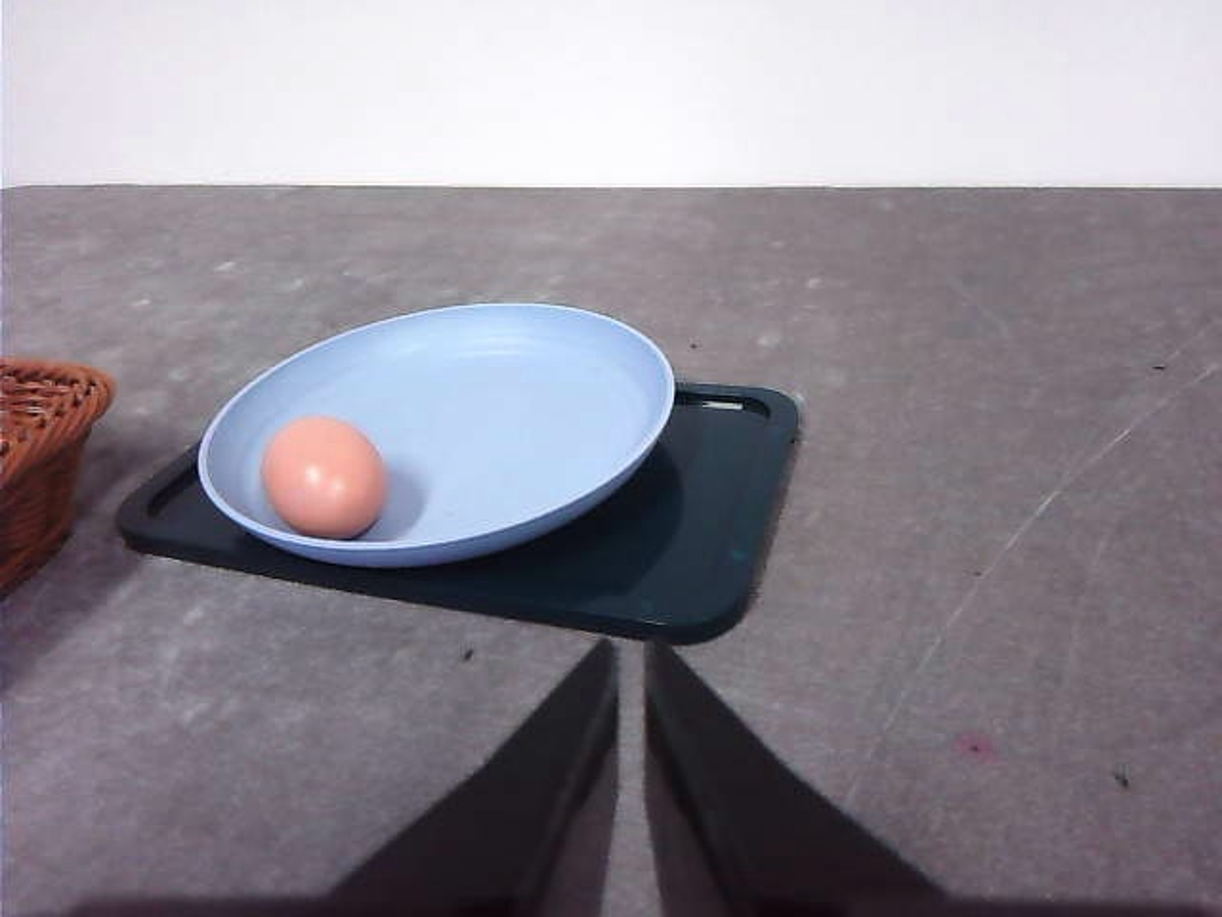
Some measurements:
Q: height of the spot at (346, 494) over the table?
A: ~3.4 centimeters
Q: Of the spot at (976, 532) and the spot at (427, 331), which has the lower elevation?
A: The spot at (976, 532)
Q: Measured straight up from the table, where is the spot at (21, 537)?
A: ~2.3 centimeters
